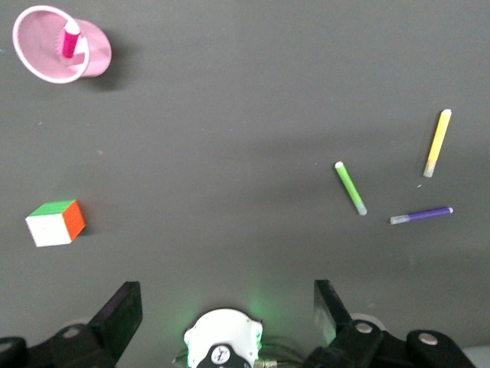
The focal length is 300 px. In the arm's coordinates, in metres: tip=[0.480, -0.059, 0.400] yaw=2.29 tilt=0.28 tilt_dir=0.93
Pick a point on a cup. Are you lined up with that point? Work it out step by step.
Cup: at (96, 57)
Where the gripper would land: (227, 142)
Error right in the picture ≈ -0.182 m
Error up in the picture ≈ 0.143 m
Picture right, in the arm's axes = (cos(yaw), sin(yaw)) = (cos(2.29), sin(2.29)) = (-0.659, 0.752)
Picture up, in the arm's axes = (-sin(yaw), cos(yaw)) = (-0.752, -0.659)
Move = error right · picture right + error up · picture up = -0.182 · (-0.659, 0.752) + 0.143 · (-0.752, -0.659) = (0.012, -0.231) m
Target = tip + move = (0.480, -0.059) + (0.012, -0.231) = (0.492, -0.290) m
Distance to move = √(0.012² + (-0.231)²) = 0.231 m
Lined up (within 0.02 m)? 0.231 ≥ 0.02, so no
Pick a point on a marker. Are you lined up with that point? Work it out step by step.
Marker: at (71, 40)
Where the gripper would land: (227, 142)
Error right in the picture ≈ -0.194 m
Error up in the picture ≈ 0.162 m
Picture right, in the arm's axes = (cos(yaw), sin(yaw)) = (cos(2.29), sin(2.29)) = (-0.659, 0.752)
Picture up, in the arm's axes = (-sin(yaw), cos(yaw)) = (-0.752, -0.659)
Move = error right · picture right + error up · picture up = -0.194 · (-0.659, 0.752) + 0.162 · (-0.752, -0.659) = (0.006, -0.253) m
Target = tip + move = (0.480, -0.059) + (0.006, -0.253) = (0.486, -0.312) m
Distance to move = √(0.006² + (-0.253)²) = 0.253 m
Lined up (within 0.02 m)? 0.253 ≥ 0.02, so no
